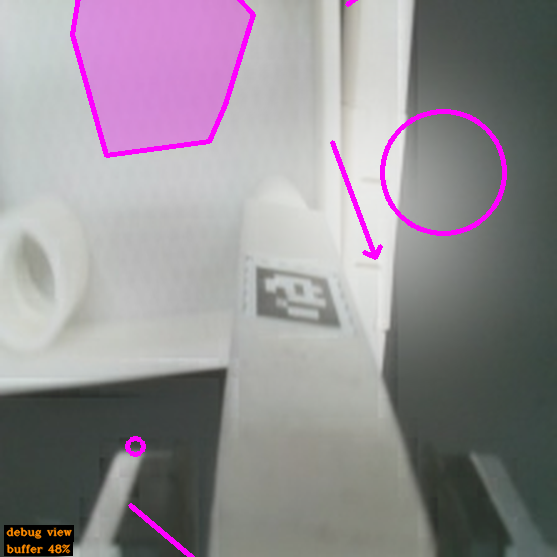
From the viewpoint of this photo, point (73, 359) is 16.4 cm away.
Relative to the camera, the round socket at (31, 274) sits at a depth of 18.2 cm.
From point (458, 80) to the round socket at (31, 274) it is 20.4 cm.
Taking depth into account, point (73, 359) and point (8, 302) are 3.3 cm apart.
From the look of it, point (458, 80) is 18.2 cm from the camera.
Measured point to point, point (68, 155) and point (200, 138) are 5.8 cm apart.
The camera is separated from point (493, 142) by 18.8 cm.
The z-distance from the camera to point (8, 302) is 16.8 cm.
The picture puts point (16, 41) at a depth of 16.5 cm.
